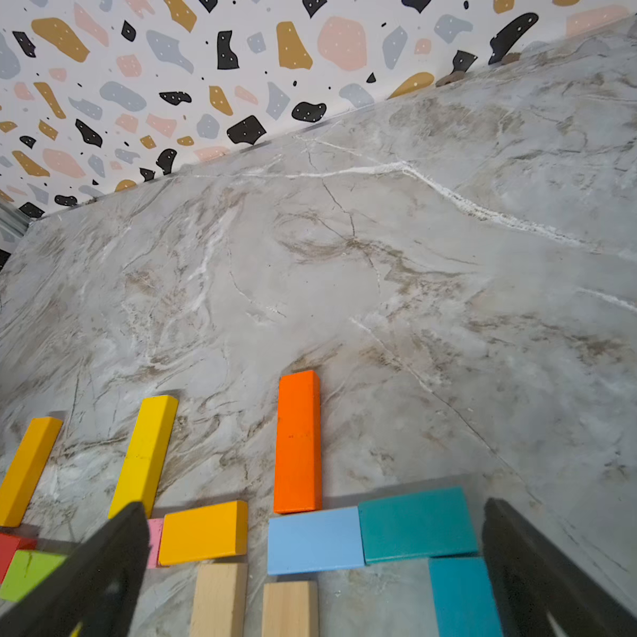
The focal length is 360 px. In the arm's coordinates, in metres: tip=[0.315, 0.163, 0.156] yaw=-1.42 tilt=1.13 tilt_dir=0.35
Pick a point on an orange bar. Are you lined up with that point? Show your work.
Orange bar: pixel (298, 434)
Spot straight below the gripper: (413, 558)
Error right in the image ≈ -0.068 m
Error up in the image ≈ 0.068 m
Image right, in the arm's axes = (cos(yaw), sin(yaw)) = (cos(-1.42), sin(-1.42)) = (0.150, -0.989)
Image up, in the arm's axes = (-sin(yaw), cos(yaw)) = (0.989, 0.150)
Move = error right × image right + error up × image up = -0.068 × (0.150, -0.989) + 0.068 × (0.989, 0.150) = (0.057, 0.077) m
New position = tip + move = (0.315, 0.163) + (0.057, 0.077) = (0.372, 0.240) m
Length of the move = √(0.057² + 0.077²) = 0.096 m
Lined up (within 0.02 m)? 0.096 ≥ 0.02, so no
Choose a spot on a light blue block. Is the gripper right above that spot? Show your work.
Light blue block: pixel (312, 540)
Spot straight below the gripper: (413, 558)
Error right in the image ≈ -0.057 m
Error up in the image ≈ 0.009 m
Image right, in the arm's axes = (cos(yaw), sin(yaw)) = (cos(-1.42), sin(-1.42)) = (0.150, -0.989)
Image up, in the arm's axes = (-sin(yaw), cos(yaw)) = (0.989, 0.150)
Move = error right × image right + error up × image up = -0.057 × (0.150, -0.989) + 0.009 × (0.989, 0.150) = (0.000, 0.058) m
New position = tip + move = (0.315, 0.163) + (0.000, 0.058) = (0.315, 0.221) m
Length of the move = √(0.000² + 0.058²) = 0.058 m
Lined up (within 0.02 m)? 0.058 ≥ 0.02, so no
